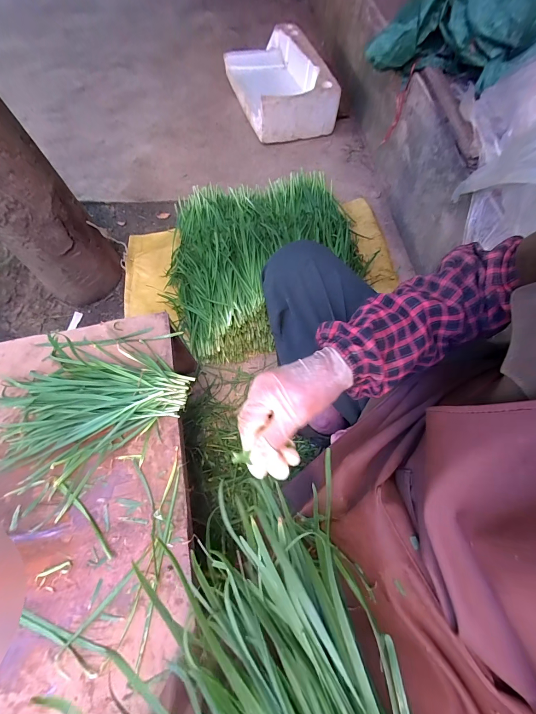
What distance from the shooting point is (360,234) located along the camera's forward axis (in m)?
1.04

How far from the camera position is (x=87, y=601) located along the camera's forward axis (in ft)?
1.35

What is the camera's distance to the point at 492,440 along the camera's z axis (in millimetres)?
213

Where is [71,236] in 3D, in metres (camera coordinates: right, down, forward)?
(-0.532, -0.325, 0.785)

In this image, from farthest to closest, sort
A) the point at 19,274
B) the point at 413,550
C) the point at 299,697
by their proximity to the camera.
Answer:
the point at 19,274 → the point at 413,550 → the point at 299,697

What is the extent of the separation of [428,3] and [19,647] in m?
1.63

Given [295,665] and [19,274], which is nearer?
[295,665]

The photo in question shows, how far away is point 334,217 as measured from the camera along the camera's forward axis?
3.034 ft

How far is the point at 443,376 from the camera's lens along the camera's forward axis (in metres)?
0.40

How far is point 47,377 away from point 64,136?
1379mm

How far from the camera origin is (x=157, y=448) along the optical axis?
50.1cm

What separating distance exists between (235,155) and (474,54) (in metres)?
0.83

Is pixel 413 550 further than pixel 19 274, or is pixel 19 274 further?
pixel 19 274

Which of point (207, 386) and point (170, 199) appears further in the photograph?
point (170, 199)

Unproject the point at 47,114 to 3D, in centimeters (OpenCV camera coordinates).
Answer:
(-94.6, -104.0, 124.8)

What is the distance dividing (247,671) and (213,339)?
0.67 meters

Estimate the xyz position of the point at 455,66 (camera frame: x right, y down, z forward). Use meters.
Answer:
(0.550, -0.856, 0.855)

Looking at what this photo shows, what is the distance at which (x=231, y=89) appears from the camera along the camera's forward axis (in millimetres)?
1409

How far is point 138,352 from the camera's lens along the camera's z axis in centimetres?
55.0

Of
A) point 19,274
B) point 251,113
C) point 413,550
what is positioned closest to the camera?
point 413,550

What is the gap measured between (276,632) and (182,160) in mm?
1484

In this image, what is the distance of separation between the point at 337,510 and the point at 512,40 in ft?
3.97

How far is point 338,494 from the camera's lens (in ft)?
1.27
